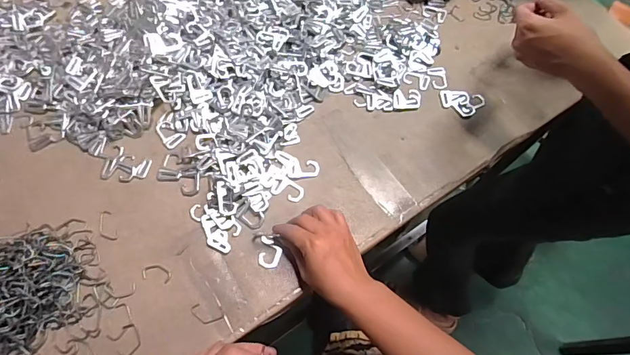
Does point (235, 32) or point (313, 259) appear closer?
point (313, 259)

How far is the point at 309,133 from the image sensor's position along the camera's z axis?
58.1 cm

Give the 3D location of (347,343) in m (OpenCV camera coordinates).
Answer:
(0.046, 0.231, 0.563)

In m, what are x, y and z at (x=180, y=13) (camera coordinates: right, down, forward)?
(-0.198, -0.242, 0.594)

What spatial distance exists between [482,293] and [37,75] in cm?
131.4

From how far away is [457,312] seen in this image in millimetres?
1132

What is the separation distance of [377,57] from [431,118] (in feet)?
0.424

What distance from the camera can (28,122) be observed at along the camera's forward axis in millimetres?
555

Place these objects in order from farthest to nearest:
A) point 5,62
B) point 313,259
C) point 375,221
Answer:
point 5,62 → point 375,221 → point 313,259

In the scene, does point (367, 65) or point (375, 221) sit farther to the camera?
point (367, 65)

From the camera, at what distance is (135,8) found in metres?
0.599

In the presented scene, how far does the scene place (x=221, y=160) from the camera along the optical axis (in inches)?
21.07

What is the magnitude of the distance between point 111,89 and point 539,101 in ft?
2.077

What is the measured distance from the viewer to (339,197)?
0.541 meters

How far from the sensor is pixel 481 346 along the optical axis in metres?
1.330

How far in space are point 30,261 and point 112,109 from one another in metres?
0.215

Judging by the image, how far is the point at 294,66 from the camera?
1.956 feet

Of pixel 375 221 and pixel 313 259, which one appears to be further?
pixel 375 221

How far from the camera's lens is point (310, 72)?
614 millimetres

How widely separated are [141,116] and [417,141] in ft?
1.284

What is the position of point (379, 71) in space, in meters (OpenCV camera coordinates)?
(0.101, -0.165, 0.629)

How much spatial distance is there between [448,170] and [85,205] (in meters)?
0.486

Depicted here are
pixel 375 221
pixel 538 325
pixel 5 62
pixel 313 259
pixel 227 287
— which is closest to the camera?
pixel 313 259
